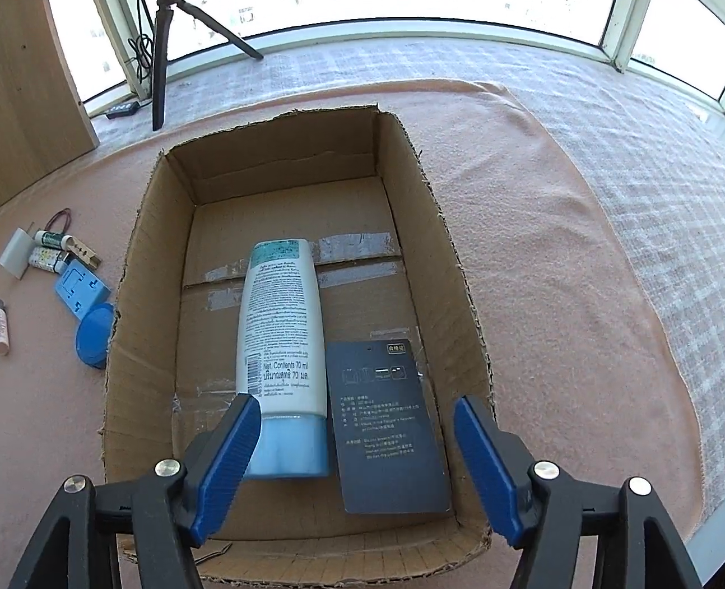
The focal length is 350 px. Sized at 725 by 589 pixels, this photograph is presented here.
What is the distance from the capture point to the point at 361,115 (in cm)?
21.9

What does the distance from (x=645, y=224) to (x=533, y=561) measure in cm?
35.3

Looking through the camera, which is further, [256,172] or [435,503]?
[256,172]

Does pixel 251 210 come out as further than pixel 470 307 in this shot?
Yes

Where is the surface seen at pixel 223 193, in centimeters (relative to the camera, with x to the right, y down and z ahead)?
(-11.1, -8.2, 25.3)

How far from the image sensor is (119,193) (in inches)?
11.26

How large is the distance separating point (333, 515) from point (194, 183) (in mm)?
251

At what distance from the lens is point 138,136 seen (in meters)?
0.342

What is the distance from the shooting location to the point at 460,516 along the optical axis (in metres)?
0.144

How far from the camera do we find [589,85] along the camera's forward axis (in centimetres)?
40.1

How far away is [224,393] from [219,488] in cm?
12.8

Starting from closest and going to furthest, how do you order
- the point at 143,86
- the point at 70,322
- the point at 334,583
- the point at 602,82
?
the point at 334,583 → the point at 70,322 → the point at 143,86 → the point at 602,82

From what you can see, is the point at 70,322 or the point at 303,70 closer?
the point at 70,322

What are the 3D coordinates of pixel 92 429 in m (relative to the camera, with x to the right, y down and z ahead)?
(-0.193, 0.094, 0.177)

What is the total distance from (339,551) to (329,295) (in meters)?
0.149

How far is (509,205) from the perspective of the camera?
0.256 metres

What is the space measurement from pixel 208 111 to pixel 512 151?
347 millimetres

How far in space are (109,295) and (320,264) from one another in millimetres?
180

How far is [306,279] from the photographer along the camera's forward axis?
196 mm

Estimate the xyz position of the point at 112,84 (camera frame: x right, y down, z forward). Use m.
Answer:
(-0.426, -0.369, 0.396)

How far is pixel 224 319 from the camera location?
8.32 inches

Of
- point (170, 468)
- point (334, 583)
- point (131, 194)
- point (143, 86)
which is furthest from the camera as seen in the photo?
point (143, 86)

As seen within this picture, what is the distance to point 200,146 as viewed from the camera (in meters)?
0.215
